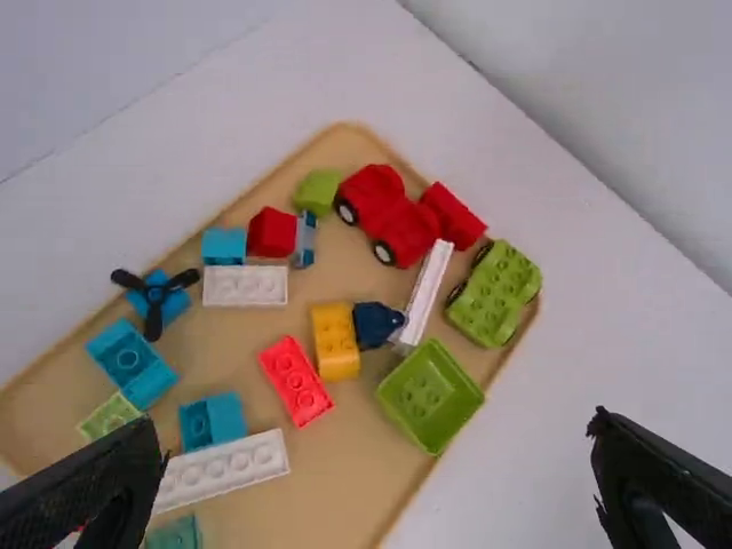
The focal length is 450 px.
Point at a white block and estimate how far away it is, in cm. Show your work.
Pixel: (212, 471)
Edge pixels: (210, 447), (223, 493)
Span in the image = √((223 - 210)² + (493 - 447)²) = 48 px
True span ≈ 3.3 cm
Distance from the camera = focal length × true span / span in the image = 450 × 3.3 / 48 = 30.9 cm
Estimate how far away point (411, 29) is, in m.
0.513
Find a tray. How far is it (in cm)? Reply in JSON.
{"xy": [357, 468], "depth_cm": 34.2}
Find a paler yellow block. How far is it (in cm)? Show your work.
Pixel: (336, 349)
Edge pixels: (330, 303), (341, 379)
Span in the image = √((341 - 330)² + (379 - 303)²) = 77 px
True span ≈ 6.1 cm
Distance from the camera = focal length × true span / span in the image = 450 × 6.1 / 77 = 35.6 cm
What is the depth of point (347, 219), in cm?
40.0
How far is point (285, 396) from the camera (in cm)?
33.6
